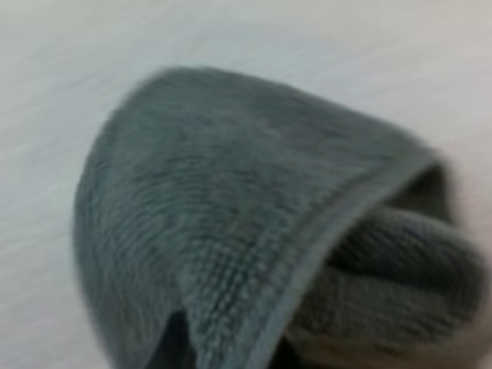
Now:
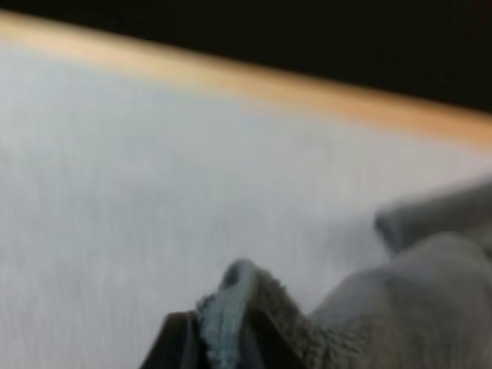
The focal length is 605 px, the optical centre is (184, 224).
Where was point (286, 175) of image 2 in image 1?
out of view
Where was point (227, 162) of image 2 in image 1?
out of view
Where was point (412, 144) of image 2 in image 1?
out of view
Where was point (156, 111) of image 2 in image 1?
out of view
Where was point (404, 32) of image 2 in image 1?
out of view
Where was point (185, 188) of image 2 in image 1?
out of view
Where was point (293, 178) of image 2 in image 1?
out of view
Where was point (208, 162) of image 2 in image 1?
out of view
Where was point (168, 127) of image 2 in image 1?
out of view
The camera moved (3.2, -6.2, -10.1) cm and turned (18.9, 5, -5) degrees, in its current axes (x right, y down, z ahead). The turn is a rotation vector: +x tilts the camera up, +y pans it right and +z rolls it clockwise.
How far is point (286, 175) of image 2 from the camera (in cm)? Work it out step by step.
Match in image 1: out of view, so can't triangulate
Depth by eye ≈ 52.2 cm
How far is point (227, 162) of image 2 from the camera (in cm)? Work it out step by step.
Match in image 1: out of view, so can't triangulate
Depth by eye ≈ 54.0 cm
